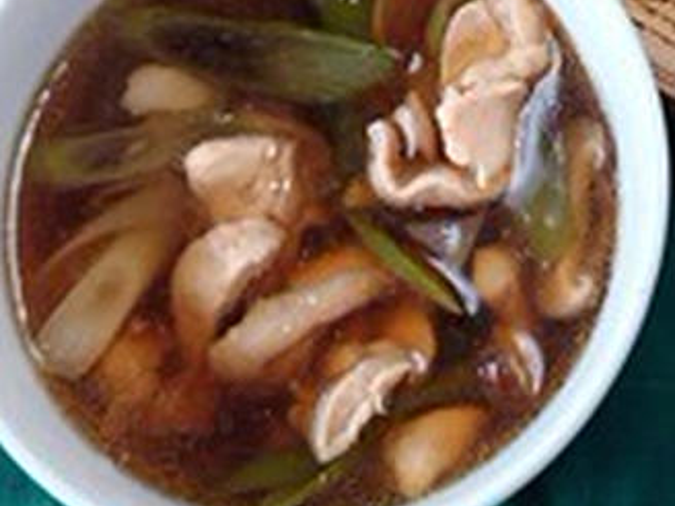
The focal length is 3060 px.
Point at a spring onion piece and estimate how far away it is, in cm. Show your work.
Pixel: (260, 54)
Opposite edges: (118, 27), (387, 77)
Apparent span = sqrt((387 - 118)^2 + (77 - 27)^2) = 274 px
True span ≈ 5.3 cm
Distance from the camera = focal length * true span / apparent span = 3060 * 5.3 / 274 = 59.2 cm
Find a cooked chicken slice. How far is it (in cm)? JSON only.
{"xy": [466, 107], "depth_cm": 58.7}
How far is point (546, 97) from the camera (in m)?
0.597
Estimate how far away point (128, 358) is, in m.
0.574
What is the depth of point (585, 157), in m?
0.592
